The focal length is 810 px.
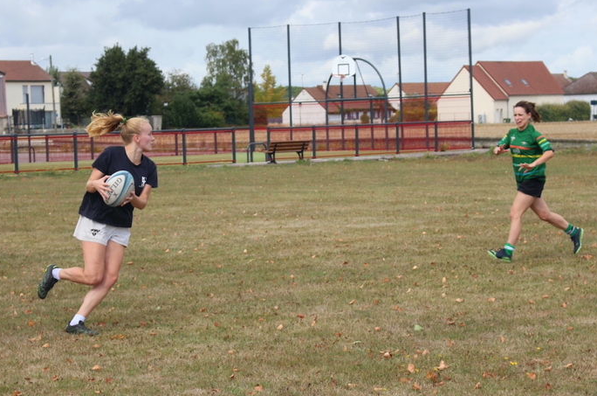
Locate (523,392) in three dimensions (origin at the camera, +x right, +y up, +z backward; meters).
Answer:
(1.38, -1.19, -5.00)

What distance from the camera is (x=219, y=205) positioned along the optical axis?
16.0 m

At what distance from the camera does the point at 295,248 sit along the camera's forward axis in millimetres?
10647

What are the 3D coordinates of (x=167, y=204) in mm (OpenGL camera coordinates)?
(-2665, -124, -16524)

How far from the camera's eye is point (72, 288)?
8.48m

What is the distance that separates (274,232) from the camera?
12.2 m

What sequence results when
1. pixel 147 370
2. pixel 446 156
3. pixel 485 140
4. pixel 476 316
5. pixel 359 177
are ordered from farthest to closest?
pixel 485 140
pixel 446 156
pixel 359 177
pixel 476 316
pixel 147 370

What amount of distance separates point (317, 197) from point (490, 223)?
5.41 metres

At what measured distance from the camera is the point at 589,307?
23.4 ft

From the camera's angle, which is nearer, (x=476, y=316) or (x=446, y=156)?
(x=476, y=316)

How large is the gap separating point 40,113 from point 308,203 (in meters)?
63.0

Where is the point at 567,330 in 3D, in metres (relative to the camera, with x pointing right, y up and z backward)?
(2.12, -1.04, -6.41)

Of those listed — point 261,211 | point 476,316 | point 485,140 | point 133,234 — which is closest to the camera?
point 476,316

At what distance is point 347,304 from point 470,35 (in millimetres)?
28291

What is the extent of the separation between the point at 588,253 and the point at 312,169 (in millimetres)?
16767

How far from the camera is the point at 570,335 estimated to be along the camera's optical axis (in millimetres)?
6257

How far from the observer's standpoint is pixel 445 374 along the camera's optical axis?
5.36 meters

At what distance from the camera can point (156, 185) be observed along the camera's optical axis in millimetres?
6732

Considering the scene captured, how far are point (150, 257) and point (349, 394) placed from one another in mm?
5716

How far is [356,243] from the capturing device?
10969 millimetres

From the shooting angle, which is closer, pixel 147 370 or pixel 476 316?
pixel 147 370

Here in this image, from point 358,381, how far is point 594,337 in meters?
2.06
